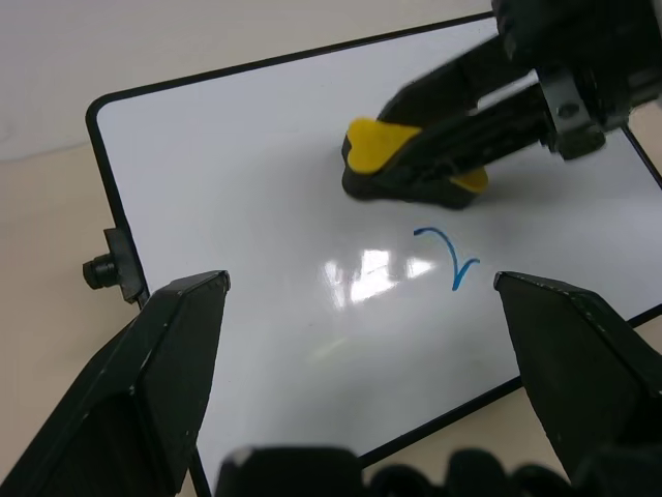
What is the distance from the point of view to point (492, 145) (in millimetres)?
165

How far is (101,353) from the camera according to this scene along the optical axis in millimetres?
65

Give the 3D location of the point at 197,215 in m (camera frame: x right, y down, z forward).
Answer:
(-0.061, -0.016, 0.184)

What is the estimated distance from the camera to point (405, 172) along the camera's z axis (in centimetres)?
17.7

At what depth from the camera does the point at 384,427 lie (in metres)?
0.166

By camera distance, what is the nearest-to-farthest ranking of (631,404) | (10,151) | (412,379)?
(631,404), (412,379), (10,151)

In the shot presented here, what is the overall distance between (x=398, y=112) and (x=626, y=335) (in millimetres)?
146

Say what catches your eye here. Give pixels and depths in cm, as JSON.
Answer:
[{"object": "eraser", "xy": [371, 146], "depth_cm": 18.9}, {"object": "whiteboard", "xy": [259, 155], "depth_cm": 19.6}]

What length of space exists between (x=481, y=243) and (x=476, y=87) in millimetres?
71

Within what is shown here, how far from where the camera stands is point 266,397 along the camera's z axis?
164 millimetres

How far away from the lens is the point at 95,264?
0.166m

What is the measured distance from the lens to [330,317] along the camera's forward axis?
0.177 m

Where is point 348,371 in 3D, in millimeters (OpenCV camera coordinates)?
(7, 50, 171)

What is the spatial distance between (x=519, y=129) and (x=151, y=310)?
0.150 m

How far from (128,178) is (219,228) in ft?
0.159

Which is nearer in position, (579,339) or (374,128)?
(579,339)

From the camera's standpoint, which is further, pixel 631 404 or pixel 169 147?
pixel 169 147

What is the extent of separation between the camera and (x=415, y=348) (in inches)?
6.96
